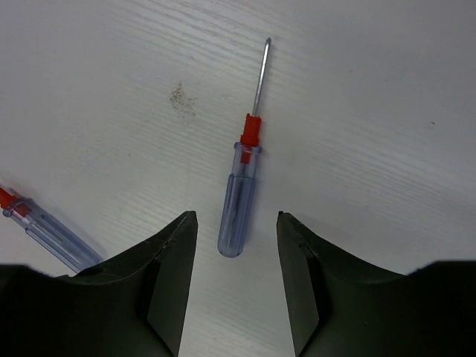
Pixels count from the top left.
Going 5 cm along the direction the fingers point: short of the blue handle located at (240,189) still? No
